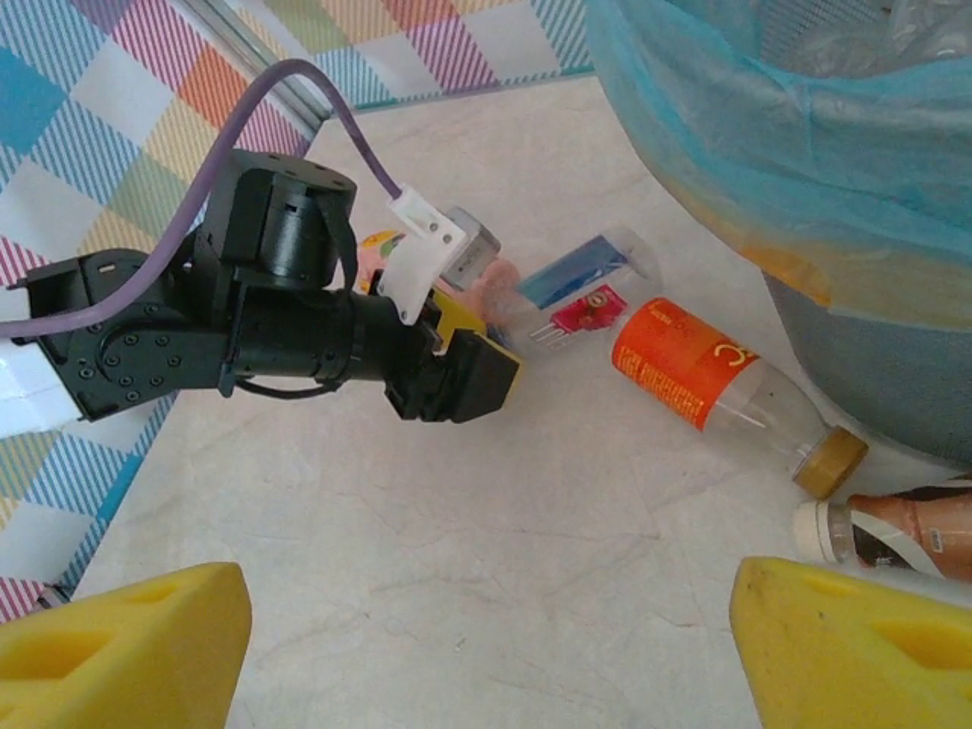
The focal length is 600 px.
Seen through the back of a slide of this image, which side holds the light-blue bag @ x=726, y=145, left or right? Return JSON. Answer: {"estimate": "left"}
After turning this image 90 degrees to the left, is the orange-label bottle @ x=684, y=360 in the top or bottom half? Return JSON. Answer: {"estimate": "top"}
